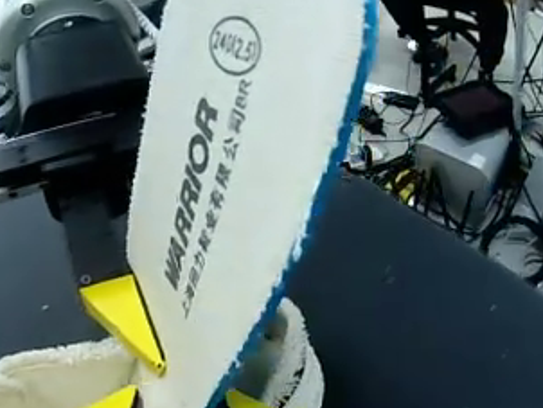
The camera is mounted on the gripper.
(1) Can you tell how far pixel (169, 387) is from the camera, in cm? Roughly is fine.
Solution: 11 centimeters.
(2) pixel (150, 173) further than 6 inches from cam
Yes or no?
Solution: No.
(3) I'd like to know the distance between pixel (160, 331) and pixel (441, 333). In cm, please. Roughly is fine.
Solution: 15 centimeters.
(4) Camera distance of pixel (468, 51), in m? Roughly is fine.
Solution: 1.92 meters.
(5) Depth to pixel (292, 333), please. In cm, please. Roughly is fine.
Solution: 15 centimeters.
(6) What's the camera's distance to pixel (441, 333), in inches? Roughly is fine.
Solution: 7 inches.
